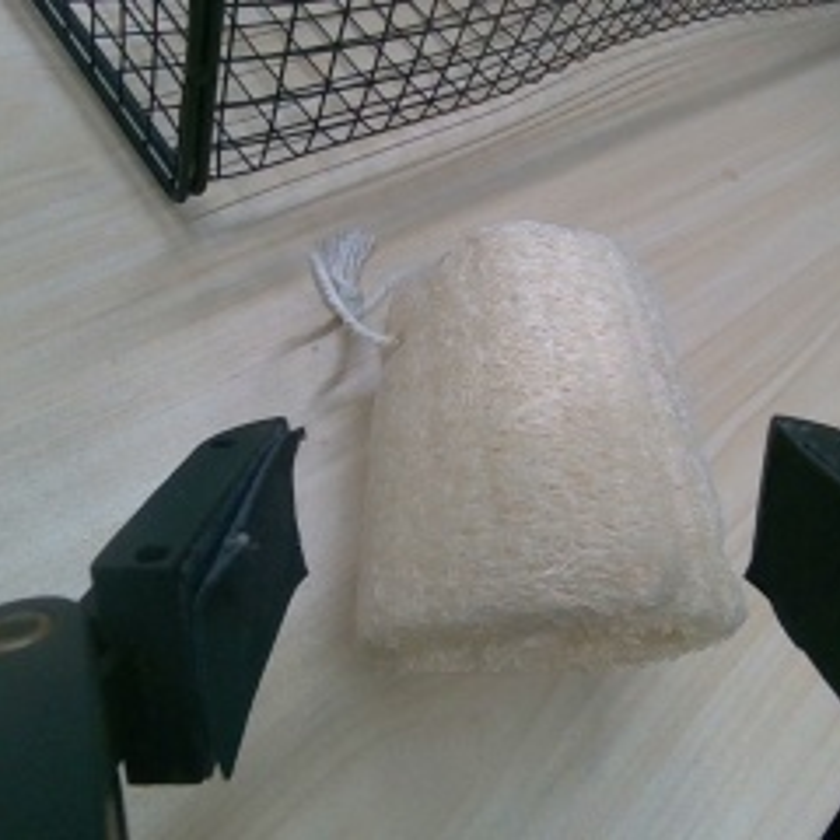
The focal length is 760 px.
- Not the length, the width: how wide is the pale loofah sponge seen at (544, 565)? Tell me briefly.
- Probably around 5.8 centimeters.
